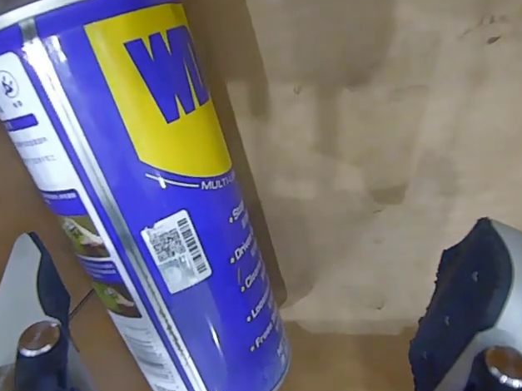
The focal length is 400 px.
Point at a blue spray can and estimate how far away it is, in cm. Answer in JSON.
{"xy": [133, 182], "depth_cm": 11.1}
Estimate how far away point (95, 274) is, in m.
0.131
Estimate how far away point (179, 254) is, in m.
0.122
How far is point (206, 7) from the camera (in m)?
0.139
